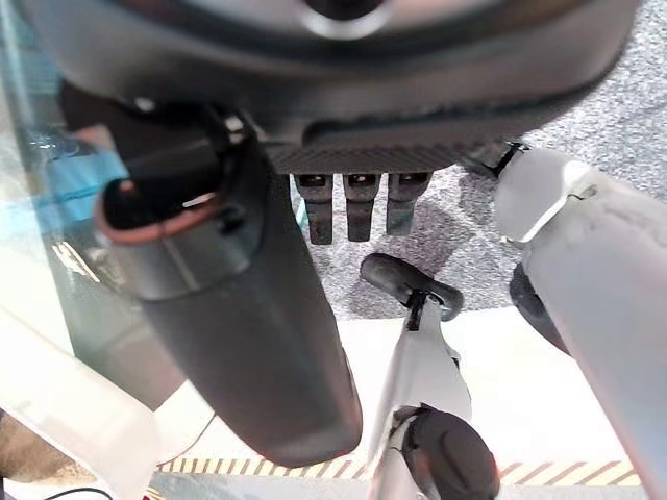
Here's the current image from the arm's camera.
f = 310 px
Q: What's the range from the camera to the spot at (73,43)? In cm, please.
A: 4.3 cm.
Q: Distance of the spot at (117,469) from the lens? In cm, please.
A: 29.3 cm.
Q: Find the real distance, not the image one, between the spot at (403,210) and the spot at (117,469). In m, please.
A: 0.349 m.
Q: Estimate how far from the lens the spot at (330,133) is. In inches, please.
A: 2.4 in.
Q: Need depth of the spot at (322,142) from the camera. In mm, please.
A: 63 mm.
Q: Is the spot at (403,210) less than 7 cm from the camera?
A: No.
